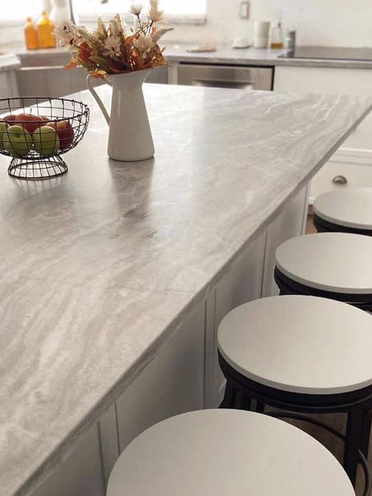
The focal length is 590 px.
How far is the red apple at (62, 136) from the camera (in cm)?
150.5
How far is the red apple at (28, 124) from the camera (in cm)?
147.0
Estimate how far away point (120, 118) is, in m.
1.631
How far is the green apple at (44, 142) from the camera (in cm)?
146.5
